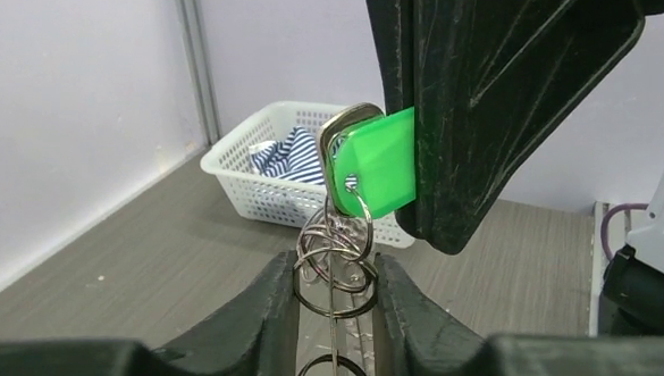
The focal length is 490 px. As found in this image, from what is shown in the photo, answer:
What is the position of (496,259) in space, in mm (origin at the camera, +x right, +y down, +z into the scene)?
(223, 97, 656)

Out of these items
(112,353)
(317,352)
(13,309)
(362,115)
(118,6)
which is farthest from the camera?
(118,6)

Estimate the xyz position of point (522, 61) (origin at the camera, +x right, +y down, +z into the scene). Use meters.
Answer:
(0.047, -0.031, 0.121)

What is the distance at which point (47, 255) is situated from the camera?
27.79 inches

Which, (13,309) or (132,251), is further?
(132,251)

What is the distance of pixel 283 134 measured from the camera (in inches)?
34.35

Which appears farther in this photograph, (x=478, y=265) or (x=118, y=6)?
(x=118, y=6)

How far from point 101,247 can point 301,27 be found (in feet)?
1.544

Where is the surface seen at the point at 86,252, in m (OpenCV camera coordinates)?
(-0.351, 0.093, 0.704)

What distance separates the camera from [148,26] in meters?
0.833

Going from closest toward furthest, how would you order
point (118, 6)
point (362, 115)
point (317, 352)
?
point (362, 115)
point (317, 352)
point (118, 6)

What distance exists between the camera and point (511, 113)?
12.4cm

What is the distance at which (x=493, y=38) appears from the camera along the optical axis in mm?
115

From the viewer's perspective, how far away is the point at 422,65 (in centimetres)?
11.2

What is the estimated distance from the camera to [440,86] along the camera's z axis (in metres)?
0.110

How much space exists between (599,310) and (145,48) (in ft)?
2.559

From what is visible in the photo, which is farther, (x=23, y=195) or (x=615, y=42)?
(x=23, y=195)

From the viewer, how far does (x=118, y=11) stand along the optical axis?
774 mm

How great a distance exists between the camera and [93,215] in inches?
30.86

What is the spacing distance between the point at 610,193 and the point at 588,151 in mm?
79

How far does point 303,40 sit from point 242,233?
34.9 cm

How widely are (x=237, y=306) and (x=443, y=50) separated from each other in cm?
7.0

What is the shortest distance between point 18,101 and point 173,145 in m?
0.305
